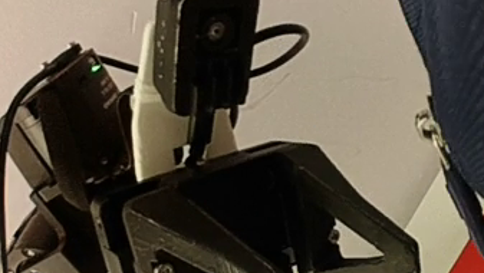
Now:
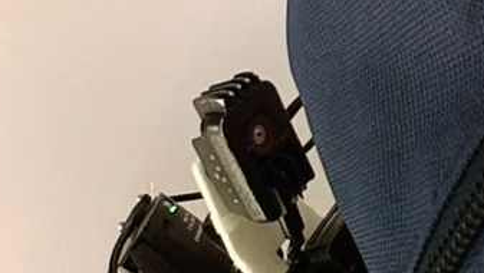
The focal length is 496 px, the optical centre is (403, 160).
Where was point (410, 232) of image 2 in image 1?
moved
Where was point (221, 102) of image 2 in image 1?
moved
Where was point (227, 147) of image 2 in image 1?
moved
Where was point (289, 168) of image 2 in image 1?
moved
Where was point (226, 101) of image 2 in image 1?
moved
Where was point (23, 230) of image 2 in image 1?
out of view
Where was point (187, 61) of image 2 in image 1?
out of view
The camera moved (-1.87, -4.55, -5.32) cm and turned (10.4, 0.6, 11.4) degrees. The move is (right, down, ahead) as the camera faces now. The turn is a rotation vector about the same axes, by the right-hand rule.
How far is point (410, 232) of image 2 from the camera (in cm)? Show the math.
Match in image 1: it moved, so can't triangulate
Depth by eye ≈ 9.7 cm
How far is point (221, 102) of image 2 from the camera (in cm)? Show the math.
Match in image 1: it moved, so can't triangulate
Depth by eye ≈ 17.0 cm
